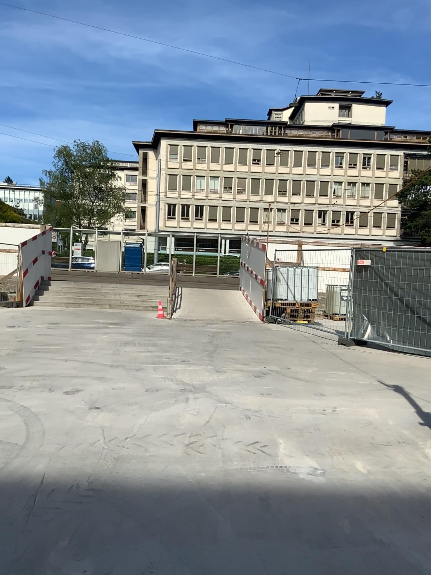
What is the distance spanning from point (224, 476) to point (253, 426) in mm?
1101

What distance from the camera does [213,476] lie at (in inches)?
141

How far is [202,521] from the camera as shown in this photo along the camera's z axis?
2.98 m

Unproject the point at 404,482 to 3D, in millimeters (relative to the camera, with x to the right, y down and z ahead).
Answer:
(1422, 1513, 3592)

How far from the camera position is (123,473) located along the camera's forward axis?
352 cm

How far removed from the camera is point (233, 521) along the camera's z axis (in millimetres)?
2998

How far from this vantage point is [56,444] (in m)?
3.98

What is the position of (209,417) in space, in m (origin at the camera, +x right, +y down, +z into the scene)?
(-0.06, 1.37, 4.81)

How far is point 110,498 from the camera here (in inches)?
124

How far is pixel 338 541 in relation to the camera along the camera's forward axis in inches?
111

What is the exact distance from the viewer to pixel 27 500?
3.07 meters

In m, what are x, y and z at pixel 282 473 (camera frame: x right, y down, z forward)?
(0.52, 1.47, 3.66)

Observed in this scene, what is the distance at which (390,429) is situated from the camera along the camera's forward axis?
15.6ft

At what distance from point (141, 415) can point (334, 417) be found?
1997 mm
